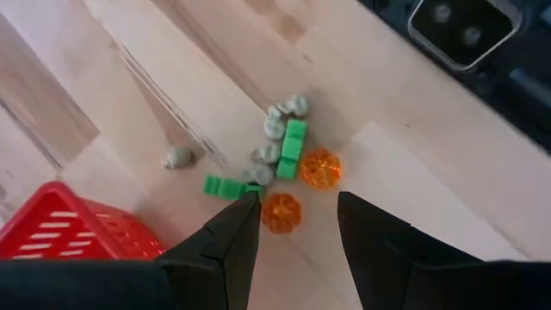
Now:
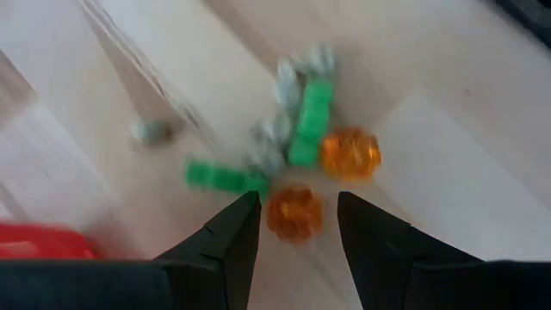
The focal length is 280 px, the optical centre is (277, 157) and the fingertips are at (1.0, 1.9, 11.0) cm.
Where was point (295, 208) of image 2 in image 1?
[282, 209]
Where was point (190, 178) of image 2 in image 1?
[207, 188]
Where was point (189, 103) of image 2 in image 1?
[206, 136]
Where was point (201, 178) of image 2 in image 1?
[215, 188]
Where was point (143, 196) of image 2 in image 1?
[175, 202]
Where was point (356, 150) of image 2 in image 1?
[324, 166]
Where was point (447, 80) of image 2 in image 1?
[393, 115]
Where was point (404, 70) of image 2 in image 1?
[360, 108]
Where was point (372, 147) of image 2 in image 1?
[336, 165]
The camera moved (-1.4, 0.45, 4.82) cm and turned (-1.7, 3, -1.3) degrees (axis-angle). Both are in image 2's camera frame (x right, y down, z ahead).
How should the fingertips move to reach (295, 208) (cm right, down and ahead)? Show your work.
Same point in image 1: (282, 209)
Lens distortion: small
With the camera's turn undone = (282, 209) rotated by (1.7, -3, 1.3) degrees = (266, 200)
Shift in x = 266 − 295 = -29 px
Pixels from centre = 266 − 277 = -11 px
Depth = (focal length × move right − pixels from centre × move ahead) ÷ shift = (280 × (-1.4) − (-11) × 4.82) ÷ (-29) = (-392 − (-53.02)) ÷ (-29) = -338.98 ÷ (-29) = 11.7 cm
Right of the camera = (x − centre x) × depth ÷ focal length = (295 − 277) × 11.7 ÷ 280 = 0.8 cm
Down from the camera = (y − centre y) × depth ÷ focal length = (208 − 157) × 11.7 ÷ 280 = 2.1 cm
From the fingertips = (right, down, depth) − fingertips = (0.8, 2.1, 11.7) − (1.0, 1.9, 11.0) = (-0.2, 0.2, 0.7) cm
Between the fingers? maybe
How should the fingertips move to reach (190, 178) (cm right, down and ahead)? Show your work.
Same point in image 1: (207, 188)
Lens distortion: small
With the camera's turn undone = (207, 188) rotated by (1.7, -3, 1.3) degrees = (191, 178)
Shift in x = 191 − 190 = 1 px, too small to triangulate
Depth by eye ≈ 11.4 cm
Right of the camera = (x − centre x) × depth ÷ focal length = (190 − 277) × 11.4 ÷ 280 = -3.5 cm
Down from the camera = (y − centre y) × depth ÷ focal length = (178 − 157) × 11.4 ÷ 280 = 0.9 cm
From the fingertips = (right, down, depth) − fingertips = (-3.5, 0.9, 11.4) − (1.0, 1.9, 11.0) = (-4.5, -1.0, 0.4) cm
Between the fingers? maybe
